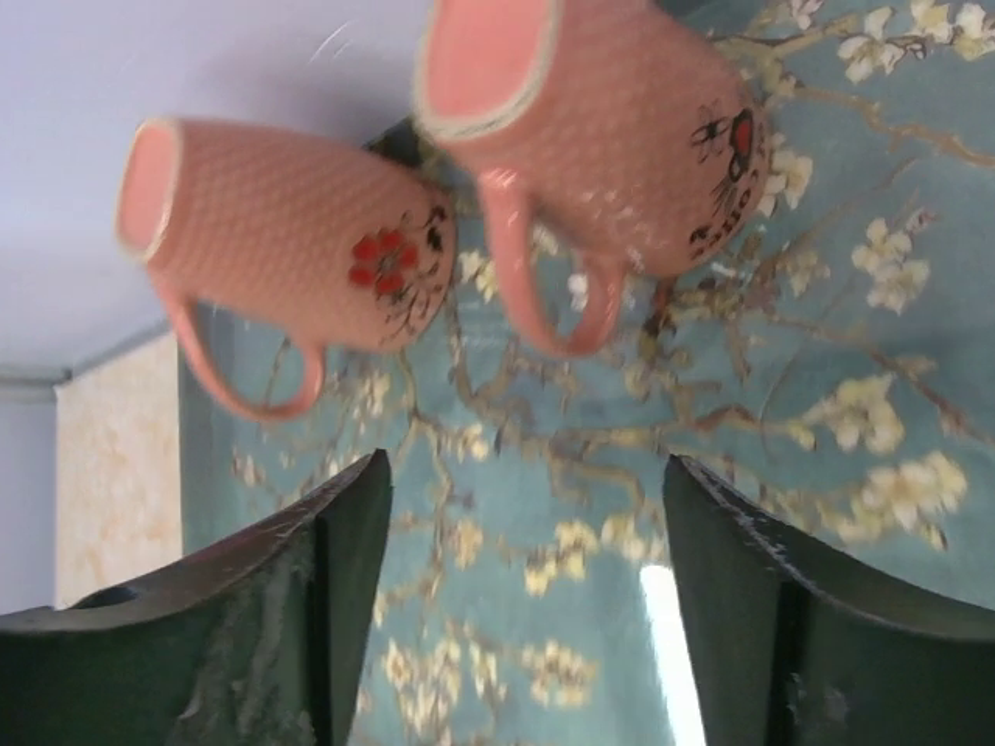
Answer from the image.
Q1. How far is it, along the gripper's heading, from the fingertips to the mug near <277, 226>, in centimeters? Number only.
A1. 10.4

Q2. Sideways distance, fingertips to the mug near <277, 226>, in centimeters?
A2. 8.6 to the left

